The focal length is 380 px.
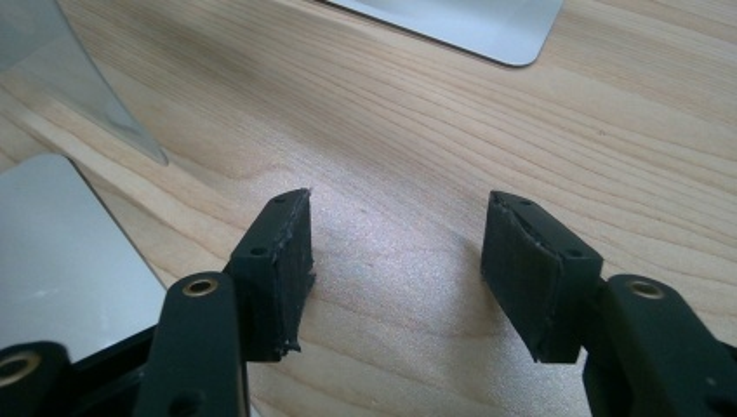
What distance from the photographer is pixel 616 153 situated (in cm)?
13.0

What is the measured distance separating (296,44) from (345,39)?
0.020m

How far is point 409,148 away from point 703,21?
0.151 meters

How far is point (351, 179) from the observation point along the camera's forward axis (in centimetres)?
12.3

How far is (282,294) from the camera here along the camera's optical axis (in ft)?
0.230

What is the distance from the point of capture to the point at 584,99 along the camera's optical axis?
14.2 centimetres

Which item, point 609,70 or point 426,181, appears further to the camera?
point 609,70

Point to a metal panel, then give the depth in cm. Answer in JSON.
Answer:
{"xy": [59, 252], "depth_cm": 10.9}

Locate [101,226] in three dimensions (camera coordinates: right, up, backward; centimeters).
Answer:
(-8.1, -0.6, -11.4)

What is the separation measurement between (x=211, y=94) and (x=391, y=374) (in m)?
0.116

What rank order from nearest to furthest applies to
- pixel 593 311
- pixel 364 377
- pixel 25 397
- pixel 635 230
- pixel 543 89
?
pixel 25 397 → pixel 593 311 → pixel 364 377 → pixel 635 230 → pixel 543 89

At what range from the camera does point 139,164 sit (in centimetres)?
12.5

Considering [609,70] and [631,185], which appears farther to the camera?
[609,70]

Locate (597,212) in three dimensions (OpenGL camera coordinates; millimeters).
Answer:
(72, -1, -118)

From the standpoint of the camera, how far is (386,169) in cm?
12.5

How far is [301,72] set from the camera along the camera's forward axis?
14.7 centimetres

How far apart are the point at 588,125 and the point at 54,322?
0.177m

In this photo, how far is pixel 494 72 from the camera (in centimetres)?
14.9
